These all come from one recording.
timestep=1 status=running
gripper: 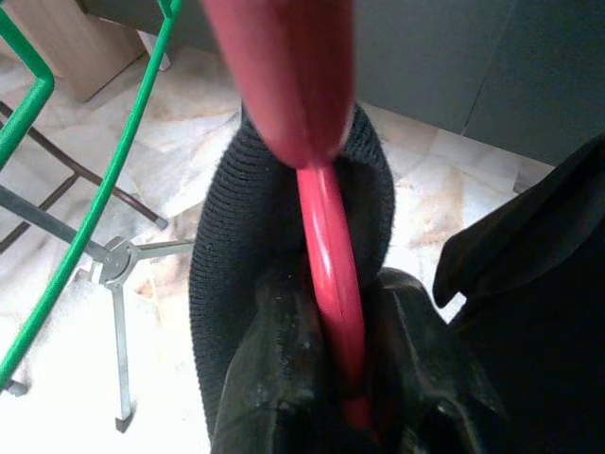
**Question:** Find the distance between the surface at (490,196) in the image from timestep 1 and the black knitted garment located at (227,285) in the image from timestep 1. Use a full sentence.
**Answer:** The actual distance between the surface at (490,196) in the image from timestep 1 and the black knitted garment located at (227,285) in the image from timestep 1 is close to 97.4cm.

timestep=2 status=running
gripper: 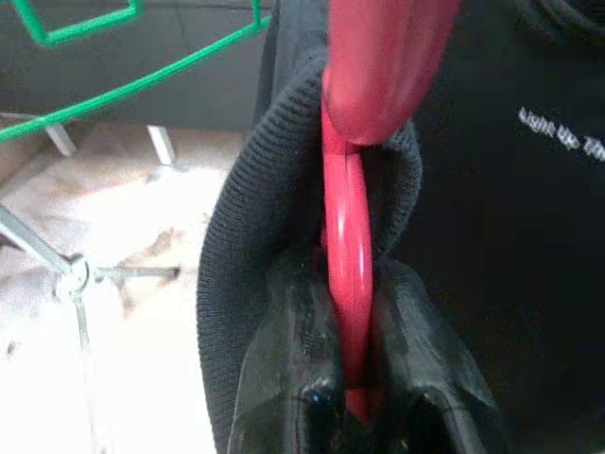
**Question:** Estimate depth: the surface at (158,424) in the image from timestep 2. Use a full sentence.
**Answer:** Along the camera's viewing axis, the surface at (158,424) in the image from timestep 2 is 76.7cm out.

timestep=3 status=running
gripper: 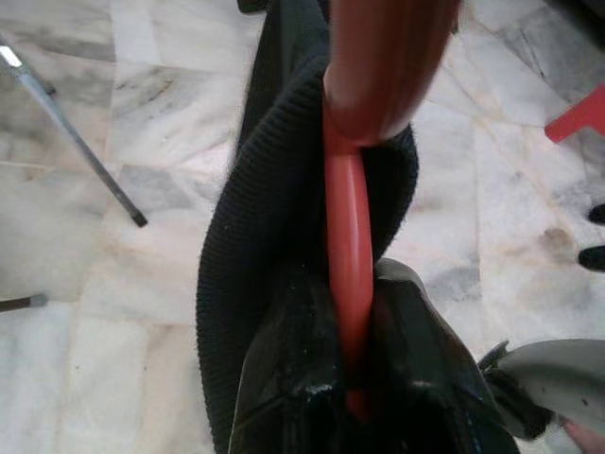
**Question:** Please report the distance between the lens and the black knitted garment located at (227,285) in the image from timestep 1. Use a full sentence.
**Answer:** The depth of the black knitted garment located at (227,285) in the image from timestep 1 is 9.6cm.

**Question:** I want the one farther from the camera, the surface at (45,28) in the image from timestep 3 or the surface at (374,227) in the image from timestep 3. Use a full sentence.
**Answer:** Depth comparison of the surface at (45,28) in the image from timestep 3 and the surface at (374,227) in the image from timestep 3: the farther is the surface at (45,28) in the image from timestep 3.

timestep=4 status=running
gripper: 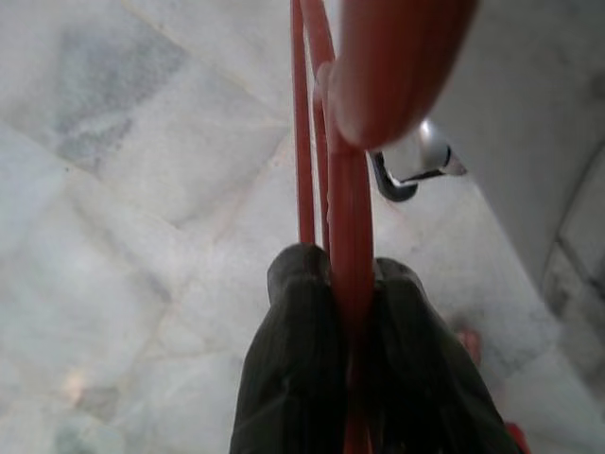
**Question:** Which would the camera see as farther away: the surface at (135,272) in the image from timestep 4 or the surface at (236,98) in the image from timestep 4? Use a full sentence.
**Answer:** In terms of distance to the camera, between the surface at (135,272) in the image from timestep 4 and the surface at (236,98) in the image from timestep 4 the larger belongs to the surface at (135,272) in the image from timestep 4.

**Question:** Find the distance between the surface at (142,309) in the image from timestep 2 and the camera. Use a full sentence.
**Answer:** The distance from the camera to the surface at (142,309) in the image from timestep 2 is 93.6cm.

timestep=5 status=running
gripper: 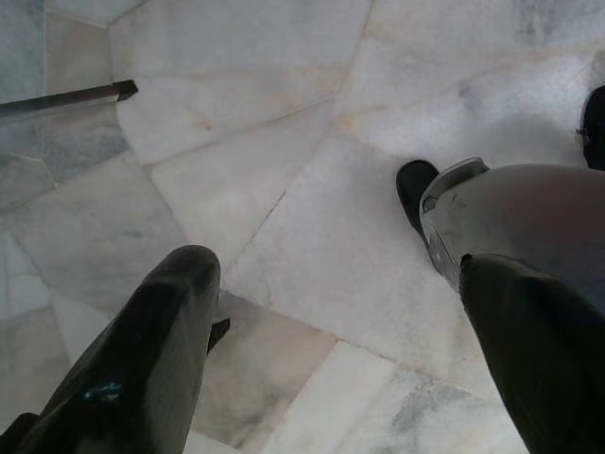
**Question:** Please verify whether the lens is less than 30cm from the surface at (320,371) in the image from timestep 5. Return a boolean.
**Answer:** false

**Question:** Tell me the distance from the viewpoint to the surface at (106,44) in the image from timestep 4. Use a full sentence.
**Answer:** The z-distance from the camera to the surface at (106,44) in the image from timestep 4 is 55.8cm.

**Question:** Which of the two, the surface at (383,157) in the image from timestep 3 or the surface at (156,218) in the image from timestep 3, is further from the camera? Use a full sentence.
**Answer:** Comparing the surface at (156,218) in the image from timestep 3 and the surface at (383,157) in the image from timestep 3, the more distant object is the surface at (156,218) in the image from timestep 3.

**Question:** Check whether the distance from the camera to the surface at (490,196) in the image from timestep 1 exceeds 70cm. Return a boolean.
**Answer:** true

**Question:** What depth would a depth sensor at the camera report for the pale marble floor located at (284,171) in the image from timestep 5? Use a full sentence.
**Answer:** The pale marble floor located at (284,171) in the image from timestep 5 appears at a camera distance of 62.3cm.

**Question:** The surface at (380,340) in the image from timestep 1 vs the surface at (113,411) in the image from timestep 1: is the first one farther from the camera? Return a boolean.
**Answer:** false

